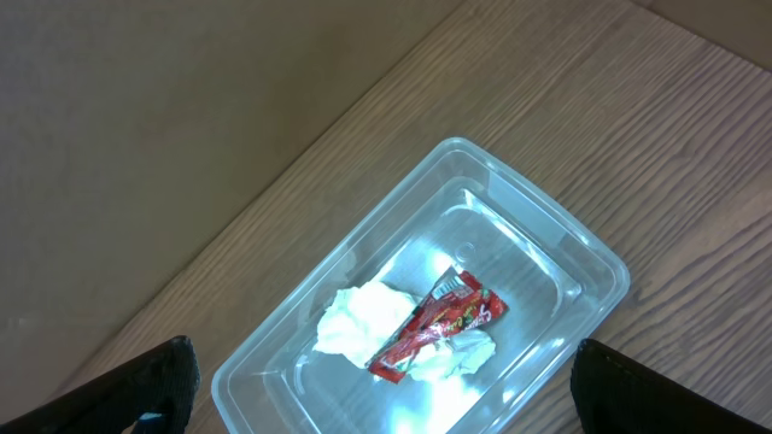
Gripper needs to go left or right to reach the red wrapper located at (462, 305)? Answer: right
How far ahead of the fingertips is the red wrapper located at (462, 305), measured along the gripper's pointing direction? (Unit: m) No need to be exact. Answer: 0.22 m
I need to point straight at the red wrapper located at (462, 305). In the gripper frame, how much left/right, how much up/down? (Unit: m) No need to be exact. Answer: right by 0.07 m, down by 0.16 m
